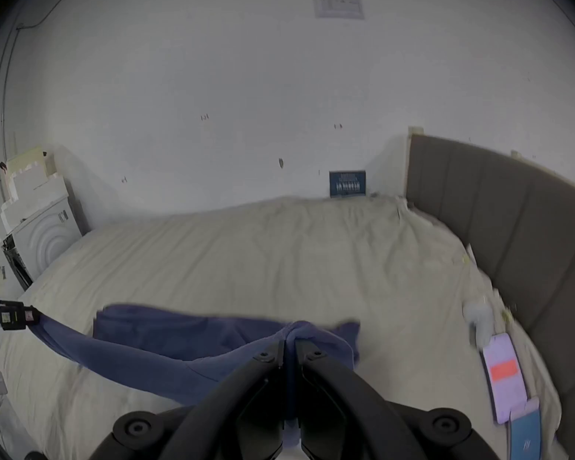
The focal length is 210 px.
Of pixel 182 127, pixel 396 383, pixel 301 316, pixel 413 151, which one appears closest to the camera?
pixel 396 383

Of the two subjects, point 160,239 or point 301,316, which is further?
point 160,239

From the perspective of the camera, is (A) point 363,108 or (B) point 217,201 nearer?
(A) point 363,108

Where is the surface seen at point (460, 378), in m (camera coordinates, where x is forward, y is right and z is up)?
(0.194, 0.269, -0.222)

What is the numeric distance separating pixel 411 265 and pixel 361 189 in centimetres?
61.2

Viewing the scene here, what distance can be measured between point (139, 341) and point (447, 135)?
138.6cm

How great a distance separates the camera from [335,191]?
0.996m

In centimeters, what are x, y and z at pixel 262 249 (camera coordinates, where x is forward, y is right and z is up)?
(59.8, -7.3, -5.4)

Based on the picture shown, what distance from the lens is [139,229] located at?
915mm

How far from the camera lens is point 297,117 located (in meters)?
0.856

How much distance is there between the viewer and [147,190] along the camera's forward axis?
1.052 metres

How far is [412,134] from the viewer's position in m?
0.758

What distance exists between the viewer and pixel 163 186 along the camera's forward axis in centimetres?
103.7

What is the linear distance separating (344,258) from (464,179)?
40.5 centimetres

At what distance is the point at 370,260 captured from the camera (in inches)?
18.85

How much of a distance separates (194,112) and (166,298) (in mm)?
856

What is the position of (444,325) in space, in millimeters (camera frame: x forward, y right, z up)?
(283, 283, -165)

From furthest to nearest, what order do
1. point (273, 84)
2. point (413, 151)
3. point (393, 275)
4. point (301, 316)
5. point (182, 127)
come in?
point (182, 127)
point (273, 84)
point (413, 151)
point (393, 275)
point (301, 316)

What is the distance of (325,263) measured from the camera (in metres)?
0.500

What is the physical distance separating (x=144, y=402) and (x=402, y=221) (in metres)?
0.802

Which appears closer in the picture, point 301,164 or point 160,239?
point 160,239

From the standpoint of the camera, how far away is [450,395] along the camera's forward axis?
177 mm

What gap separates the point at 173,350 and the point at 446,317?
50.9 centimetres
